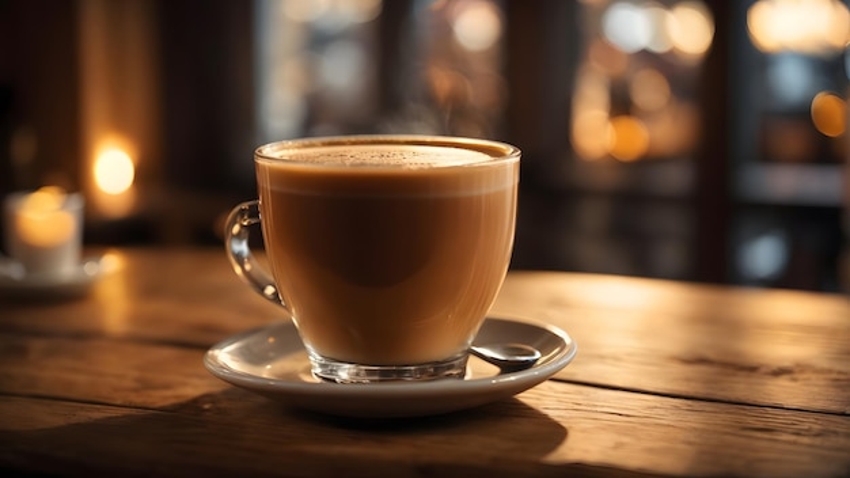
3D distance between the glass coffee mug at 380,247 and the metal spoon at 507,355: 8.3 cm.
3D distance between the white saucer at 299,389 and the mug handle at 245,251: 11.1 cm.
measured depth of the mug handle at 245,251: 67.7 cm.
longest extent of the white saucer at 299,389: 13.4 cm.
